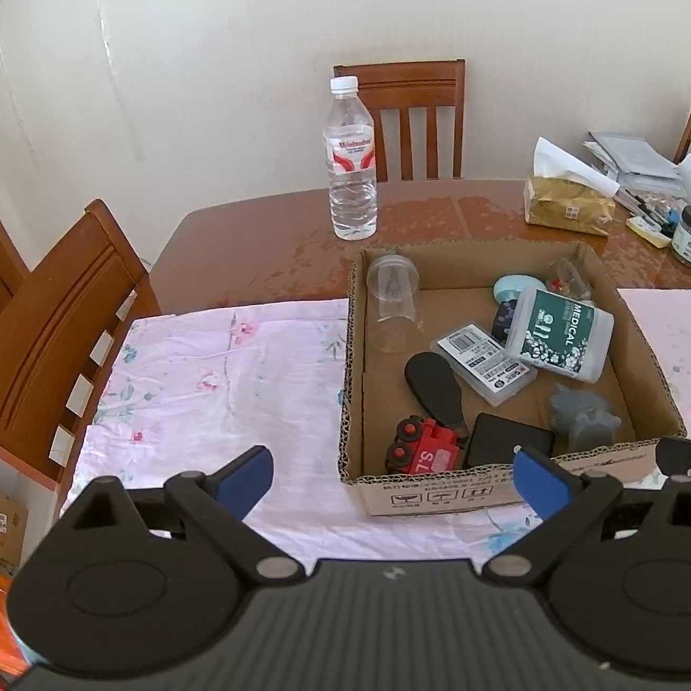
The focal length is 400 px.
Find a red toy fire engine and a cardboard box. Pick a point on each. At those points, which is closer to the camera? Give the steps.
Red toy fire engine: at (423, 447), depth: about 28.1 cm
Cardboard box: at (458, 274), depth: about 41.9 cm
Comparison: 28.1 < 41.9
Closer to the camera: red toy fire engine
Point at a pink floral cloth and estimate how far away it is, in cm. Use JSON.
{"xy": [199, 387], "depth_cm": 37.4}
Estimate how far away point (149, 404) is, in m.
0.361
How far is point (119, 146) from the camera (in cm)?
101.8
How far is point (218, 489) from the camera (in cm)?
9.9
